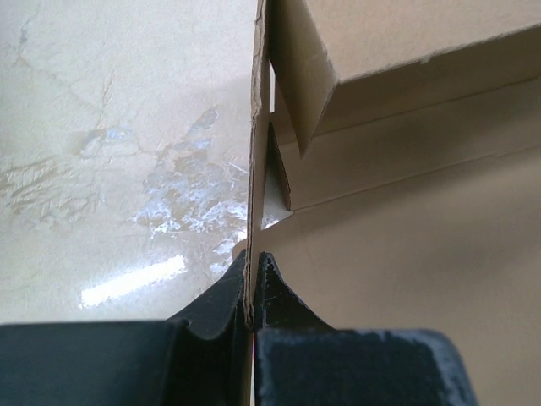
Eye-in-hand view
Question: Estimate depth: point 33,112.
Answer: 28.3 cm

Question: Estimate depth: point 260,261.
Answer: 12.8 cm

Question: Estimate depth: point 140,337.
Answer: 3.2 cm

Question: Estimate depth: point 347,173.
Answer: 27.2 cm

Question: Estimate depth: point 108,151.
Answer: 27.7 cm

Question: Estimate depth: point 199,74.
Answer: 29.4 cm

